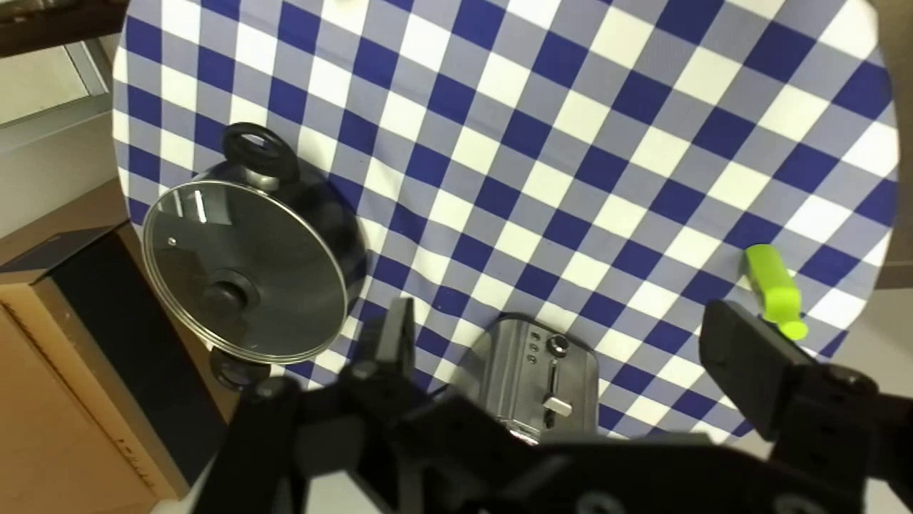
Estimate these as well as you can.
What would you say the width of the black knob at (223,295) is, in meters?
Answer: The real-world width of the black knob at (223,295) is close to 0.043 m.
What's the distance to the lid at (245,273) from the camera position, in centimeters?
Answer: Along the camera's viewing axis, the lid at (245,273) is 56.8 cm out.
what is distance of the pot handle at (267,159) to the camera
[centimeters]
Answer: The distance between the lens and the pot handle at (267,159) is 51.5 cm.
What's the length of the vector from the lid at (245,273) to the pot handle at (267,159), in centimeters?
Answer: The real-world distance between the lid at (245,273) and the pot handle at (267,159) is approximately 13.3 cm.
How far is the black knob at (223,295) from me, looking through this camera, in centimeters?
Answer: The depth of the black knob at (223,295) is 53.8 cm.
